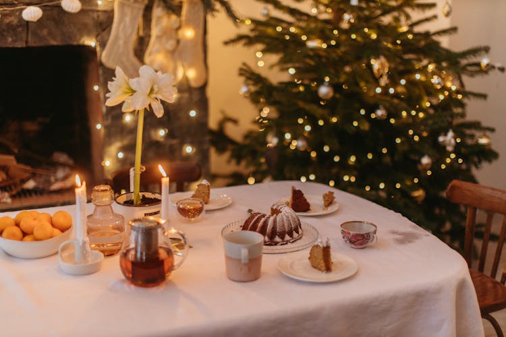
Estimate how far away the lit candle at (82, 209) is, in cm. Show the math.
Edge pixels: (79, 176), (80, 243)
Actual size ≈ 14.8 cm
Apparent size = √((80 - 79)² + (243 - 176)²) = 67 px
Focal length ≈ 540 px
Distance = focal length × actual size / apparent size = 540 × 14.8 / 67 = 119.3 cm
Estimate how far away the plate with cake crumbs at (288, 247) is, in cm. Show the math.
Edge pixels: (221, 233), (318, 238)
Actual size ≈ 25.1 cm
Apparent size = √((318 - 221)² + (238 - 233)²) = 97 px
Distance = focal length × actual size / apparent size = 540 × 25.1 / 97 = 139.7 cm
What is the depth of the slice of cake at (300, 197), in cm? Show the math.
Edge pixels: (291, 187), (306, 212)
Actual size ≈ 8.8 cm
Apparent size = √((306 - 291)² + (212 - 187)²) = 29 px
Distance = focal length × actual size / apparent size = 540 × 8.8 / 29 = 163.9 cm
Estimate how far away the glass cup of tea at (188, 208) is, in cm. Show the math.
Edge pixels: (176, 209), (204, 209)
Actual size ≈ 8.2 cm
Apparent size = 204 - 176 = 28 px
Distance = focal length × actual size / apparent size = 540 × 8.2 / 28 = 158.1 cm
